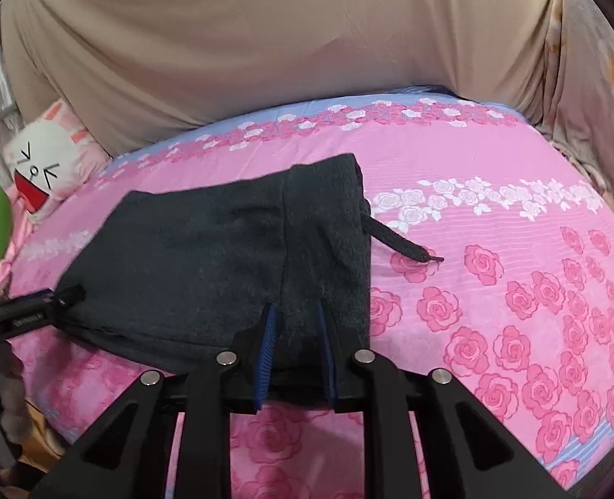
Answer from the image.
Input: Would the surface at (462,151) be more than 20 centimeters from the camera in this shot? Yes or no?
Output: Yes.
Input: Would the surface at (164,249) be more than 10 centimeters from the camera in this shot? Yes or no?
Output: Yes.
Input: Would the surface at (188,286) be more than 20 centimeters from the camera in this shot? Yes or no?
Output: No.
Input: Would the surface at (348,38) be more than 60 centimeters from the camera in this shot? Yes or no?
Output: No.
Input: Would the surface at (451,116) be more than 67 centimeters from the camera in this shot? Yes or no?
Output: No.
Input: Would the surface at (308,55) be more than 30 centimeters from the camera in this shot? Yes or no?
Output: Yes.
